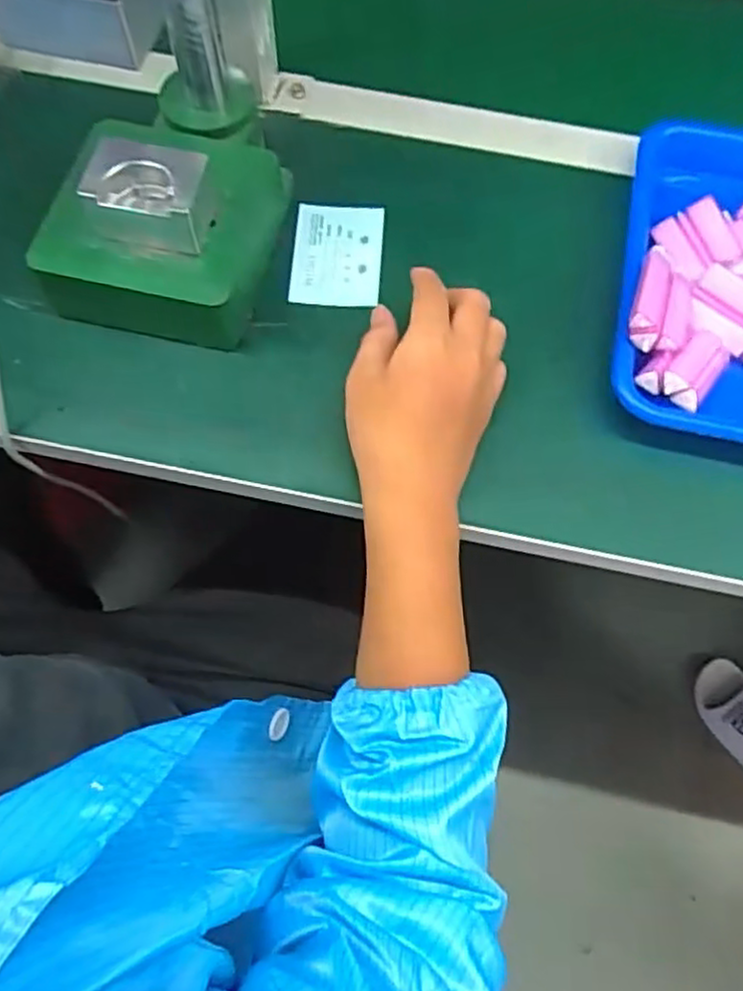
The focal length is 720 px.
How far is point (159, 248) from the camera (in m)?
0.41
